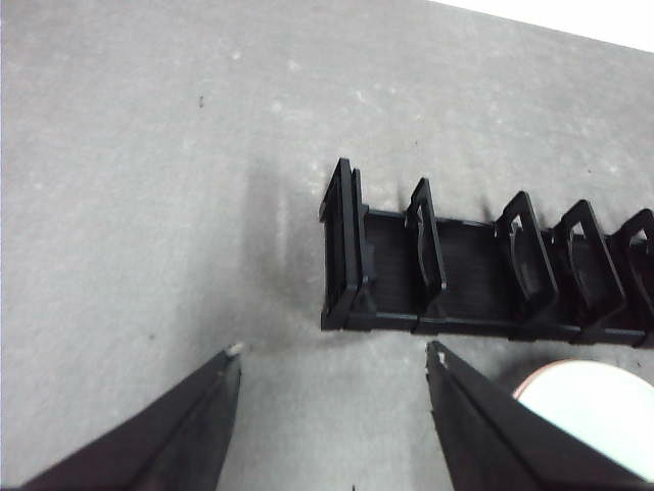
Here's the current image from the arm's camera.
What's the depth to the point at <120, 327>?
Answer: 34.4 cm.
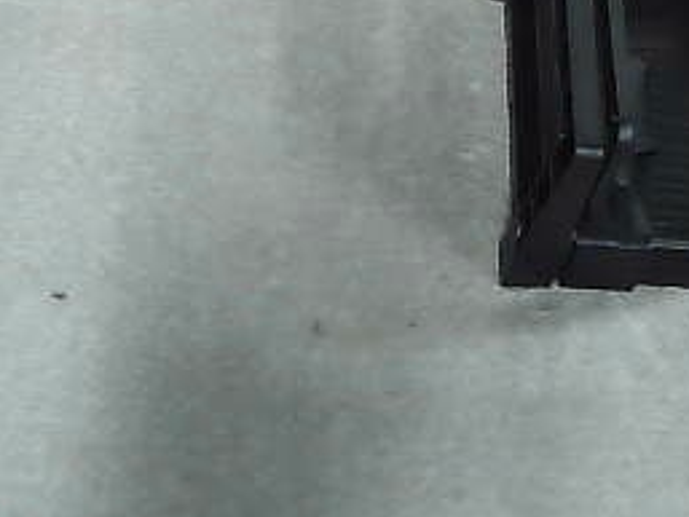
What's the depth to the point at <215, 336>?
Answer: 35.1 cm.
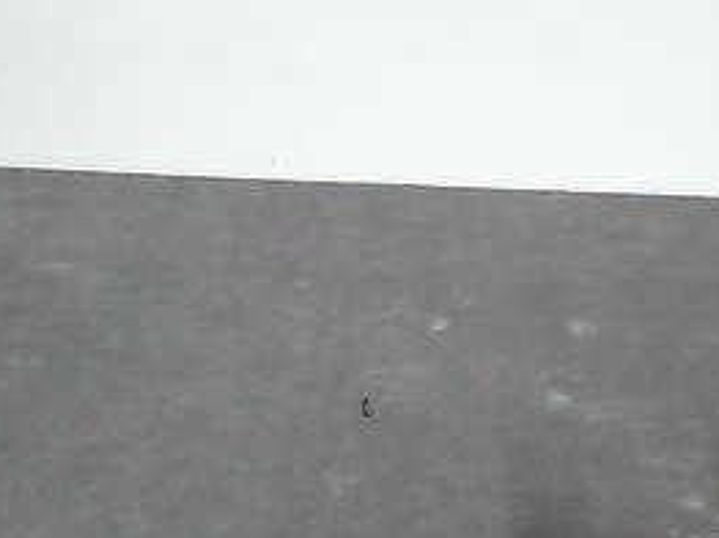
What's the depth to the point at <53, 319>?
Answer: 56.3 cm.
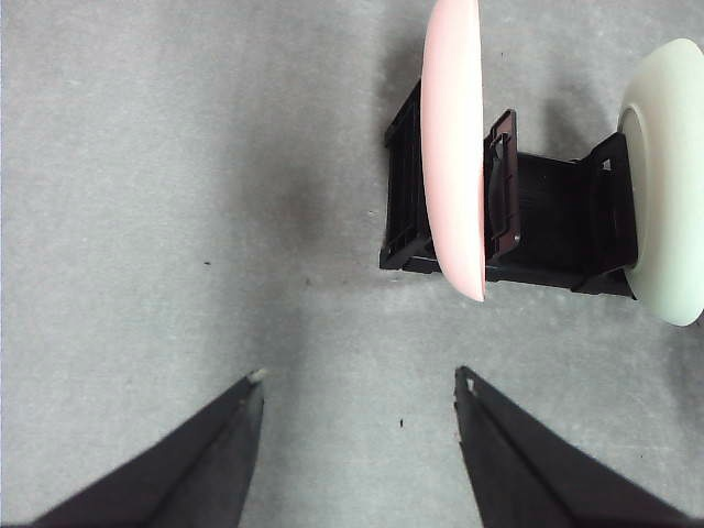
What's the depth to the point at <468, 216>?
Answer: 25.3 cm.
